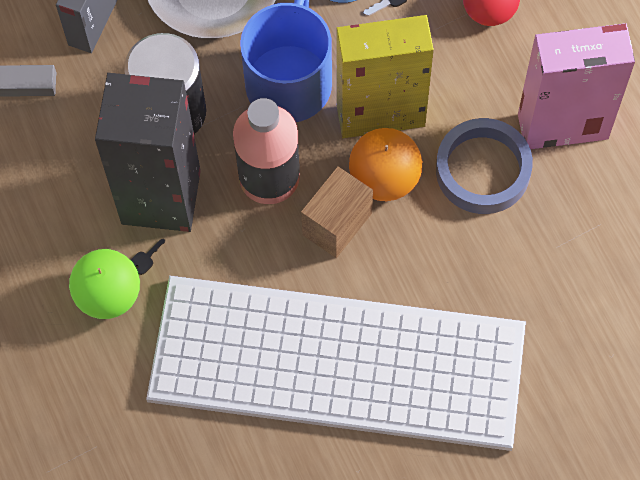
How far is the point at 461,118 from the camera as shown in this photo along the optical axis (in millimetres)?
1774

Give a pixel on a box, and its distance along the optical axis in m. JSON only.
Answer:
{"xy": [575, 85], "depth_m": 1.633}

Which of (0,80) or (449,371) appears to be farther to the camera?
(0,80)

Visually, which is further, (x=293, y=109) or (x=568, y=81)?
(x=293, y=109)

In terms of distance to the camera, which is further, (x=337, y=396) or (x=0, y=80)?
(x=0, y=80)

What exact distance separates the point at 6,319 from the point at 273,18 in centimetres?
40.9

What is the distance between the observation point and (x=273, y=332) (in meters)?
1.673

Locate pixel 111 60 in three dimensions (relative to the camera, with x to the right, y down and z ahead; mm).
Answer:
(-222, -191, 1804)

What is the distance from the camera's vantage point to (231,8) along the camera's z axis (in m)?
1.821

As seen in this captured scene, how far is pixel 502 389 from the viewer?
1.646 meters

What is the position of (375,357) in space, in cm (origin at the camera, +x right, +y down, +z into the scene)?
(5.4, 11.5, 166.2)

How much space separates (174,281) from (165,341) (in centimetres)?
6.3

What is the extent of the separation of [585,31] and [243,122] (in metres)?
0.339

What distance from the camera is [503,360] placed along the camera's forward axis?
1.658 metres

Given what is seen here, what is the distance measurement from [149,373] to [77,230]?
172 mm

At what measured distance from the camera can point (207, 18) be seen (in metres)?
1.817

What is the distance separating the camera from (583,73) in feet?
5.285

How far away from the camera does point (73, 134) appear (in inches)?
69.75

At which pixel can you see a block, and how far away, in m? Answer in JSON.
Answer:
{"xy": [337, 212], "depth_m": 1.669}
